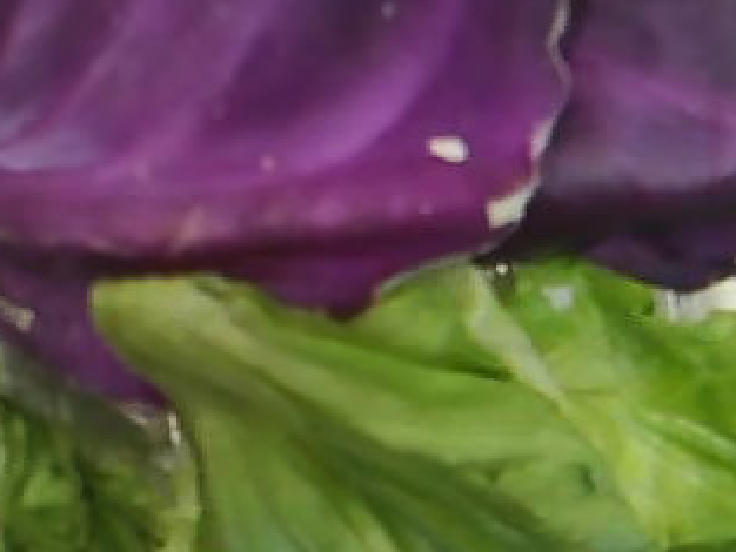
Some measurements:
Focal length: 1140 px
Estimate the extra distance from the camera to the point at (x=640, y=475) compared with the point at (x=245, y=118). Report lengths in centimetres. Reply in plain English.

The gap is 2.6 centimetres.

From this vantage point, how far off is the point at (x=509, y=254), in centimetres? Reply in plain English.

I'd estimate 12.7 centimetres.

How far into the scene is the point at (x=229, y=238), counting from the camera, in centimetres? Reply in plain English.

It's 10.2 centimetres away.

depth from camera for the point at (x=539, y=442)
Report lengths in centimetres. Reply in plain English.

About 10.5 centimetres.

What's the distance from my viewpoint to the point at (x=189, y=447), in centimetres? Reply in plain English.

About 11.3 centimetres.

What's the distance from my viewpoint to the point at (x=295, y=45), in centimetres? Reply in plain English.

Its depth is about 10.4 centimetres.

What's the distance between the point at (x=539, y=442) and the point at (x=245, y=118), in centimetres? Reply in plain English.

4.0 centimetres or so.

